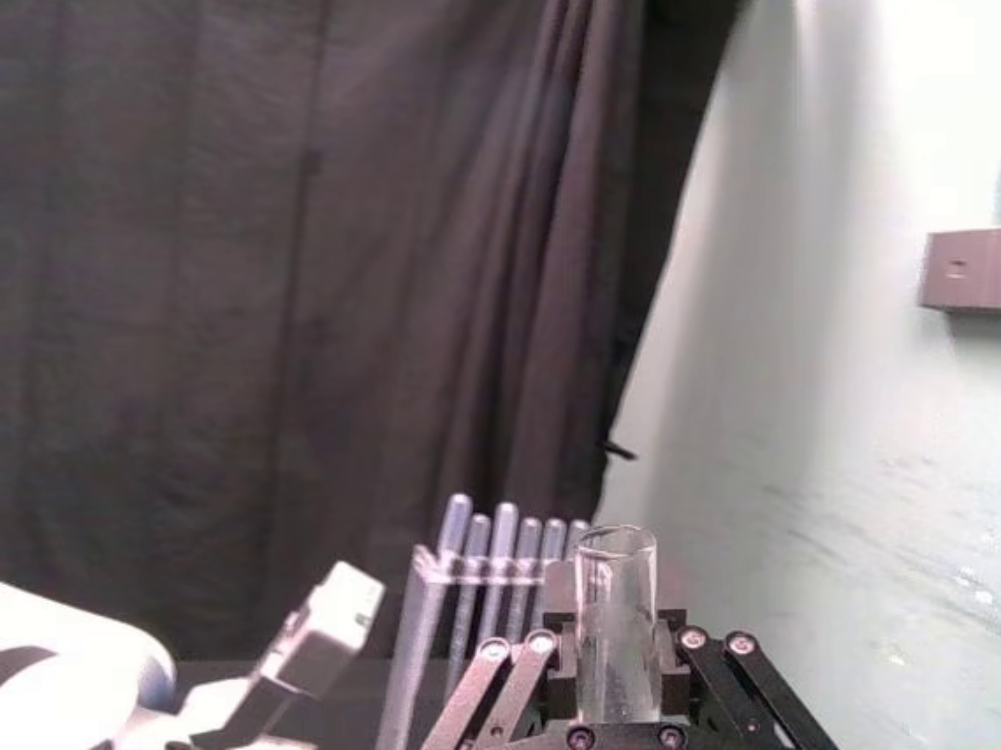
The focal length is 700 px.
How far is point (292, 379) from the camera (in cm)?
115.9
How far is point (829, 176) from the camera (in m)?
1.035
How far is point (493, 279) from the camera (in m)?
1.075
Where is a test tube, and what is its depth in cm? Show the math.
Position in the image: (616, 557)
Opposite edges: (577, 625), (653, 624)
Size in the image = √((653 − 577)² + (625 − 624)²) = 76 px
Actual size ≈ 1.6 cm
Distance = focal length × actual size ÷ size in the image = 700 × 1.6 ÷ 76 = 14.7 cm
